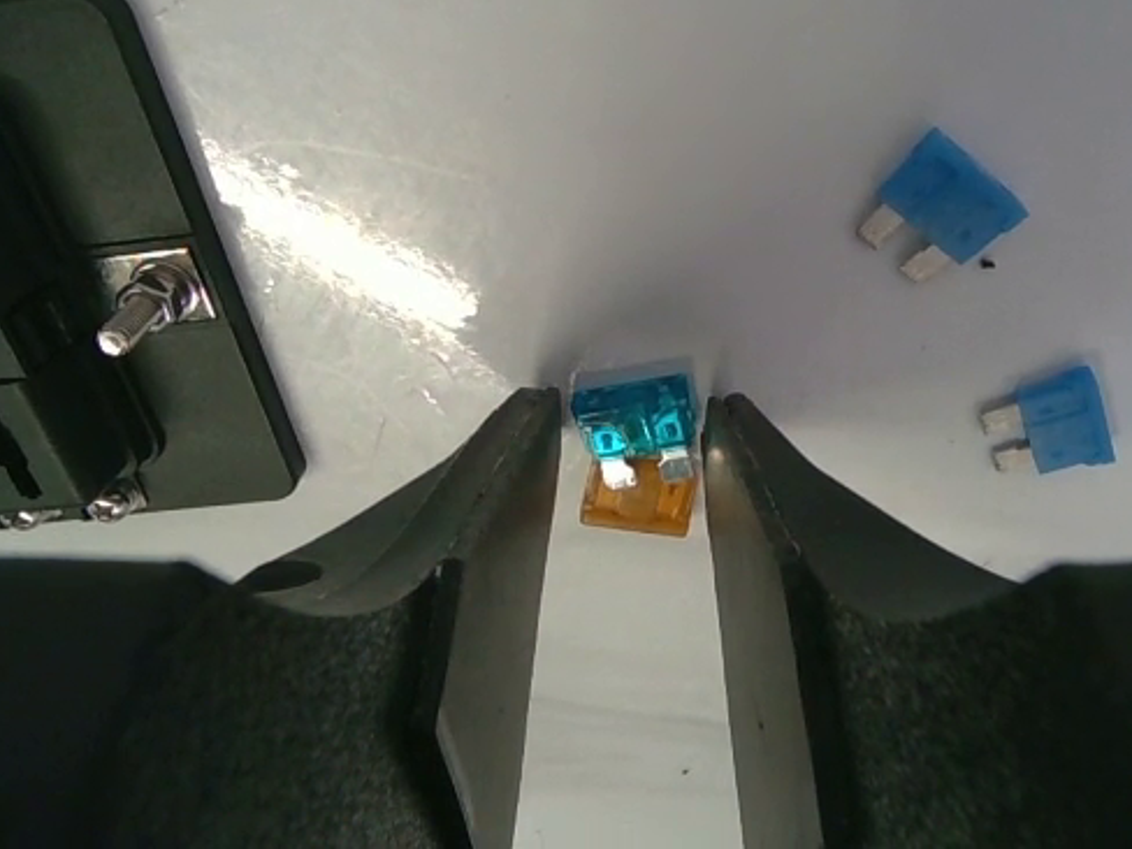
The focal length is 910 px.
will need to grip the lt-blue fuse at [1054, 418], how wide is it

approx. 1.7 centimeters

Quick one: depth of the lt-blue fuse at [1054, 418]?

approx. 15.0 centimeters

